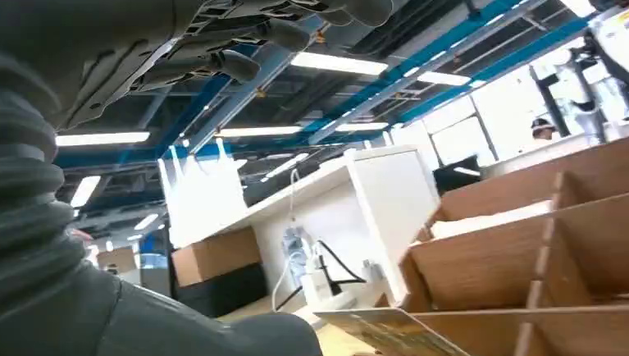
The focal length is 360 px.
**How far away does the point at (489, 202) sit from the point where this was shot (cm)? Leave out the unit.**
28.3

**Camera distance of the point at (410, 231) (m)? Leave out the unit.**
0.592

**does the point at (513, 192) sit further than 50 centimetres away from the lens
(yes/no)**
No.

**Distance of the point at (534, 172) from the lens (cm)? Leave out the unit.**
26.0

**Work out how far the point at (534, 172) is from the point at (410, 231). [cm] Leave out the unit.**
34.5

